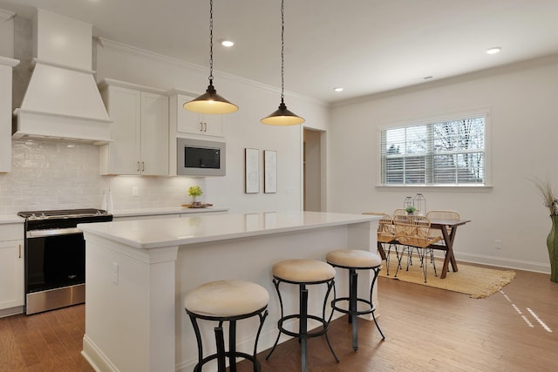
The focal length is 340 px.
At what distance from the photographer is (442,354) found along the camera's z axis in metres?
2.43

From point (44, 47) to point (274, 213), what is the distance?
283 centimetres

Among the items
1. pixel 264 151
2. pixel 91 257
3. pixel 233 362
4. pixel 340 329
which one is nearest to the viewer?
pixel 233 362

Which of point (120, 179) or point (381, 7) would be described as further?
point (120, 179)

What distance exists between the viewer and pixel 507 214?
5027 millimetres

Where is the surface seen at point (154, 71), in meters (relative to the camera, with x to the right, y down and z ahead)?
(-1.64, -1.52, 4.55)

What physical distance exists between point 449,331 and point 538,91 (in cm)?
384

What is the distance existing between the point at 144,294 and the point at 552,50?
5544mm

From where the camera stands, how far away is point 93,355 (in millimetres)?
2322

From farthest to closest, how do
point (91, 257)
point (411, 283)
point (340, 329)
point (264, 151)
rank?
point (264, 151) > point (411, 283) > point (340, 329) > point (91, 257)

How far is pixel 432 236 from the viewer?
494 cm

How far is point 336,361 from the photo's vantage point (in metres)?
2.33

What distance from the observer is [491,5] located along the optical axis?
3354 mm

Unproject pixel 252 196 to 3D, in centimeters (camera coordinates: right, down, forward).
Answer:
(-44, 17, 575)

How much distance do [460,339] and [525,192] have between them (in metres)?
3.23

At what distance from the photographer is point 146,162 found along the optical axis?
4.23 meters

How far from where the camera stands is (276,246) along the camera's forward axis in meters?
2.61

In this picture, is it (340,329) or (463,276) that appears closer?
(340,329)

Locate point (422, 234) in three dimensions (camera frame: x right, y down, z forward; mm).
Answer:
(1849, 630, 4441)

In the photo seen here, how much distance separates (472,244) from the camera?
17.6 feet

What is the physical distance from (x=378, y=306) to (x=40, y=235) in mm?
3288

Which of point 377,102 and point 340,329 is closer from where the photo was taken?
point 340,329

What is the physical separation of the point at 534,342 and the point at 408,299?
1160 millimetres
